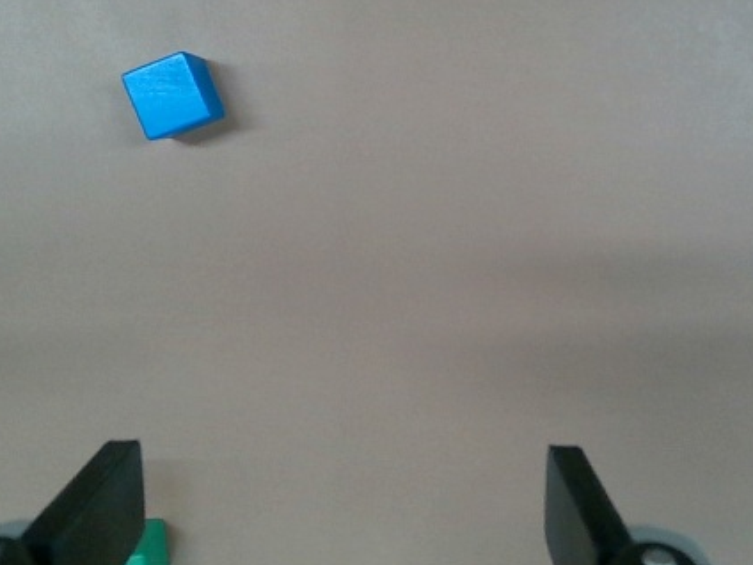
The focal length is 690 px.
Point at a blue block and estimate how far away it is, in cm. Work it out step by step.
Position in the image: (173, 93)
Edges: (135, 110), (211, 80)
Apparent size = sqrt((211 - 135)**2 + (110 - 80)**2) = 82 px
Actual size ~ 5.7 cm
Distance from the camera = focal length * actual size / apparent size = 690 * 5.7 / 82 = 48.0 cm
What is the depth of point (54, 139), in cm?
52.9
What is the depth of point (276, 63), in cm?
52.6
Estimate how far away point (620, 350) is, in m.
0.568
